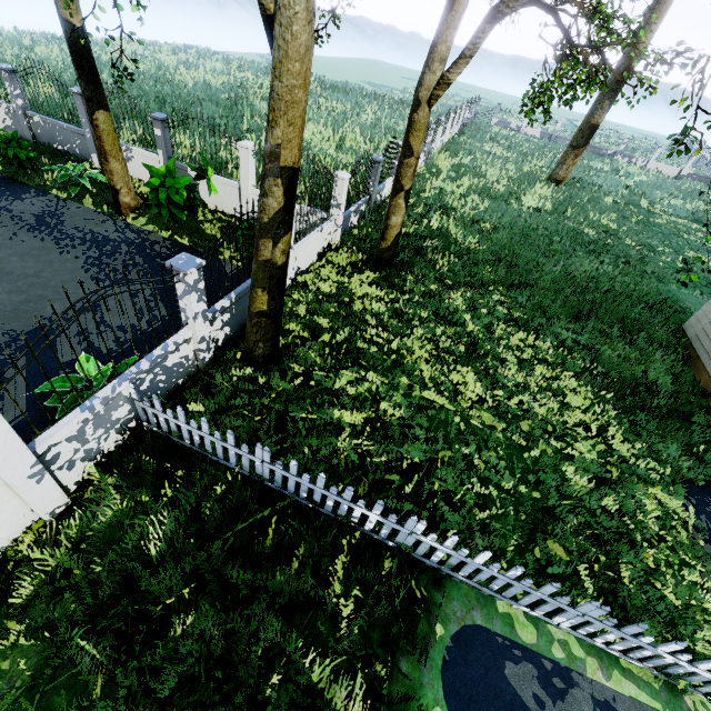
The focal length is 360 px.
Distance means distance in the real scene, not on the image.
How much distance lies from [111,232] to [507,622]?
44.1 ft

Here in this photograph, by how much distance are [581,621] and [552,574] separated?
0.88 metres

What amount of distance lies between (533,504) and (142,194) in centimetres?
1526

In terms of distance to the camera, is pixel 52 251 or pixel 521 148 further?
pixel 521 148

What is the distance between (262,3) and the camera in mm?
4441

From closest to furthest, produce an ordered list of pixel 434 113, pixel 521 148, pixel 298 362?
1. pixel 298 362
2. pixel 521 148
3. pixel 434 113

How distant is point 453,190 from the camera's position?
18.1 metres

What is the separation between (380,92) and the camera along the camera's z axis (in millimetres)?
38875

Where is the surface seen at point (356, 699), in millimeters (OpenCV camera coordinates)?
(7, 4160, 4301)

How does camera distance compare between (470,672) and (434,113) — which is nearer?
(470,672)

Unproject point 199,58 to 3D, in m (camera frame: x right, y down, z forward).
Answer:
(-15.74, -29.96, 35.84)

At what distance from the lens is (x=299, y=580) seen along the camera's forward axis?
16.3 feet

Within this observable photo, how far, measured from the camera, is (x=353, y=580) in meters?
5.06

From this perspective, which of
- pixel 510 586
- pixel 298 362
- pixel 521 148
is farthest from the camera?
pixel 521 148

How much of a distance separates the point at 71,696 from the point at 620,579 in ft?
25.1

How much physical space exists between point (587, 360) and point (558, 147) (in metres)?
36.9

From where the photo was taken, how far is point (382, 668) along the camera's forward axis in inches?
179

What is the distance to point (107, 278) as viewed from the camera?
917 centimetres

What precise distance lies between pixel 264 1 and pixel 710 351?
44.0 ft

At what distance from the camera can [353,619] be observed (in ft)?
16.0

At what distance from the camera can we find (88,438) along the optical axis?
17.4 feet

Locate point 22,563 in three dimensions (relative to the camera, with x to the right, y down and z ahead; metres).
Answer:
(-4.26, 2.67, 4.55)
